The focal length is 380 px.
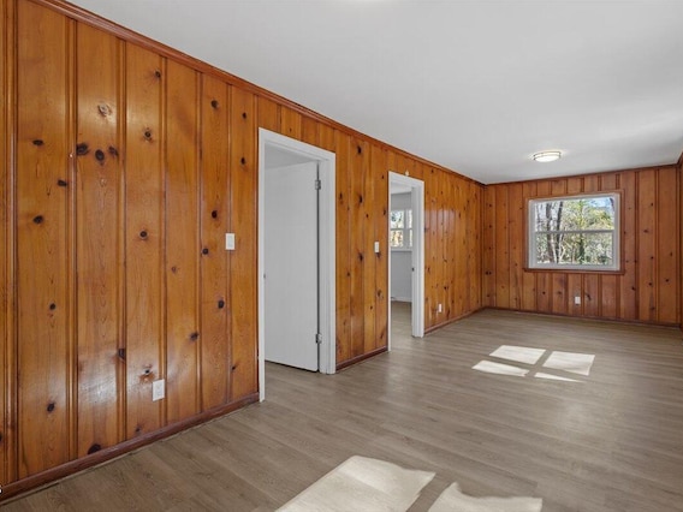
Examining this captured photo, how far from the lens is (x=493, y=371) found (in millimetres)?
3605

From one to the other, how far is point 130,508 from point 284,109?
2756mm

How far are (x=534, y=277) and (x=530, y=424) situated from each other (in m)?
4.63

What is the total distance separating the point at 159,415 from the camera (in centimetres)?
233

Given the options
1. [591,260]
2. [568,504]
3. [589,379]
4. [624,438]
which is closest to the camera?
[568,504]

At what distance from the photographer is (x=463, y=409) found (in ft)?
9.13

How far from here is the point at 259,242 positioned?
290 centimetres

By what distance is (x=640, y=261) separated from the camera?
571 cm

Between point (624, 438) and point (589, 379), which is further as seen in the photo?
point (589, 379)

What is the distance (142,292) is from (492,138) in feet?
12.1

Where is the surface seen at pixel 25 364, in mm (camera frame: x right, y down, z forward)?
(-1498, 516, 1817)

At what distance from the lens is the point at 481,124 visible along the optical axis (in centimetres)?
365

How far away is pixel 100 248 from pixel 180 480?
4.23ft

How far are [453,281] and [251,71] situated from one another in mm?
4486

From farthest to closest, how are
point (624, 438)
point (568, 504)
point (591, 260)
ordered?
point (591, 260) > point (624, 438) > point (568, 504)

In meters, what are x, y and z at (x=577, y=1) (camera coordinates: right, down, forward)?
(1.16, -1.25, 1.85)

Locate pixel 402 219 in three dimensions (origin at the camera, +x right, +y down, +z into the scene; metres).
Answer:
(1.39, -0.84, 8.67)

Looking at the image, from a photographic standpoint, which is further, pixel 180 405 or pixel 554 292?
pixel 554 292

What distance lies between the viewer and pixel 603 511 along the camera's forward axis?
1.69 metres

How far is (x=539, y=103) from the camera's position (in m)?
3.13

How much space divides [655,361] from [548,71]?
10.7 ft

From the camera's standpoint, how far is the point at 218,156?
2.62 m

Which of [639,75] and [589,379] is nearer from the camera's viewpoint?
[639,75]
